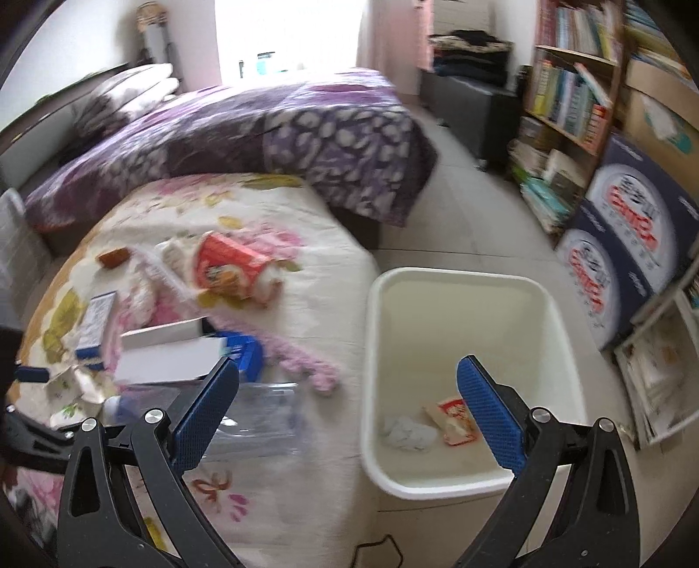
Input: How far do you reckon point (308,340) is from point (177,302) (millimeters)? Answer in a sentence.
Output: That's roughly 163 mm.
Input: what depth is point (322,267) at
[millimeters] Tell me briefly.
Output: 290 mm.
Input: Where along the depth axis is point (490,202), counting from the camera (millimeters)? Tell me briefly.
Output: About 871 mm from the camera.
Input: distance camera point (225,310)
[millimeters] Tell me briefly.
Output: Close to 253 mm.
